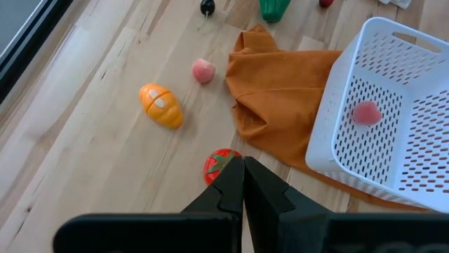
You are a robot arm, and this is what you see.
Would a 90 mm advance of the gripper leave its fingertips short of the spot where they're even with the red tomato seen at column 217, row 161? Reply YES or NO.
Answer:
YES
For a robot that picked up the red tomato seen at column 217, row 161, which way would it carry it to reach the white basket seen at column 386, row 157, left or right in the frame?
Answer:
right
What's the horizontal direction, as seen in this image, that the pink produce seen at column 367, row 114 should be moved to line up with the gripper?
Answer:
left
